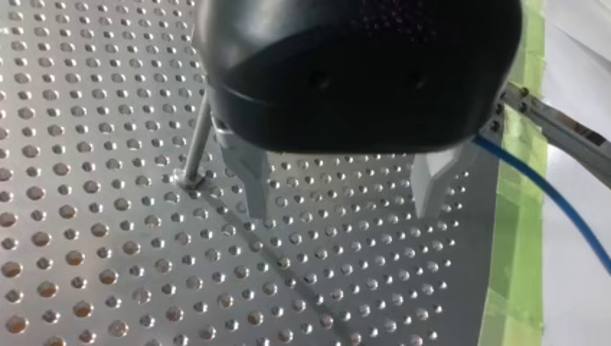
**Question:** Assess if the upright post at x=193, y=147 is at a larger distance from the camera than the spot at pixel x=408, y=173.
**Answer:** nope

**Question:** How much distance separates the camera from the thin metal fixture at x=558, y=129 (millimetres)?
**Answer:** 496 mm

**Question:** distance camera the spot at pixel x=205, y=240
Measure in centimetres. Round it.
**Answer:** 27 cm

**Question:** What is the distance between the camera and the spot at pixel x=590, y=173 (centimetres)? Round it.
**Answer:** 46 cm

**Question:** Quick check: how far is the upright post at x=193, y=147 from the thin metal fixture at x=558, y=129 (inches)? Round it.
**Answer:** 17 in

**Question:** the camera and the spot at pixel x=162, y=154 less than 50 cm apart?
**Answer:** yep

